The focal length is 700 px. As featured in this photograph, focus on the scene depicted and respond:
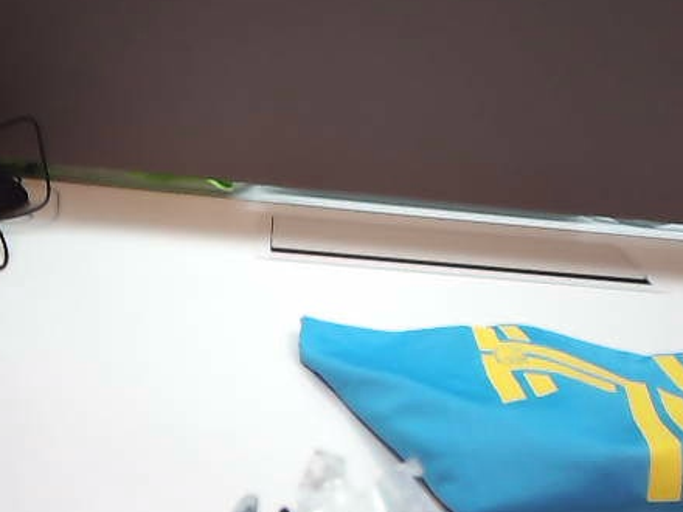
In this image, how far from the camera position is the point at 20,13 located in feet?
2.165

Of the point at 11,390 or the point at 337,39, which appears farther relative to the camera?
the point at 337,39

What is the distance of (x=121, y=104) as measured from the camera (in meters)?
0.708

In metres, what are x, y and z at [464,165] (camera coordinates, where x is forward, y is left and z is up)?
(0.754, -0.132, 0.097)

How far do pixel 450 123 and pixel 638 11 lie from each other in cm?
20.2

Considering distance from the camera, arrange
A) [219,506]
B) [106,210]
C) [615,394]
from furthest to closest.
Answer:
[106,210]
[615,394]
[219,506]

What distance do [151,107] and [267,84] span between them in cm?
12.1

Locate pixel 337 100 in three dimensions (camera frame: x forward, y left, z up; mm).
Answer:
(712, 4, 158)

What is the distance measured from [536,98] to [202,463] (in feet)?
1.669

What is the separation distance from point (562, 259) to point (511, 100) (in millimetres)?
170

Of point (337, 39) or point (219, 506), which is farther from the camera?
point (337, 39)

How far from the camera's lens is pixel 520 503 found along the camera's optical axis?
1.142 feet

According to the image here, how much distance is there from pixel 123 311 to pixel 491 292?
12.26 inches

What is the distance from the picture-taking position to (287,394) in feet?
1.481

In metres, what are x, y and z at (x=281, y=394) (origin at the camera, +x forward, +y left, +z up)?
(0.451, 0.038, -0.089)

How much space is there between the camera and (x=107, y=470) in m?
0.374

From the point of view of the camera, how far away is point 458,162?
752 mm

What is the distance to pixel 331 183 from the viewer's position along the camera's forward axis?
76.0cm

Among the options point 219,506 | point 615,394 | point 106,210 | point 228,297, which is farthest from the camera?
point 106,210

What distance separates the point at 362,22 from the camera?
26.40 inches

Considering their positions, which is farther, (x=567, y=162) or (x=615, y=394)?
(x=567, y=162)

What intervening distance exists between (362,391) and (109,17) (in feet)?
1.465

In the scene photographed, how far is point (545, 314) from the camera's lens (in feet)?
1.959
